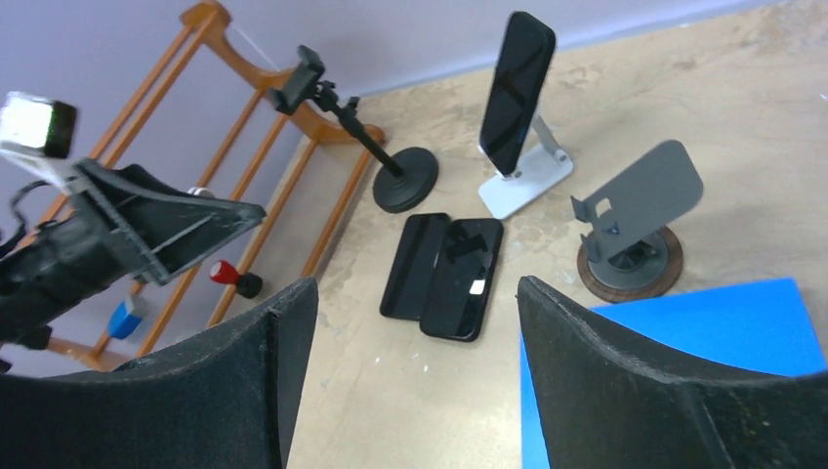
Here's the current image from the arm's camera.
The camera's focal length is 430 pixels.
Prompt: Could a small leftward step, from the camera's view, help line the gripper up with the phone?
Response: no

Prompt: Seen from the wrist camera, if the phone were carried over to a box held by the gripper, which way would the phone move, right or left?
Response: left

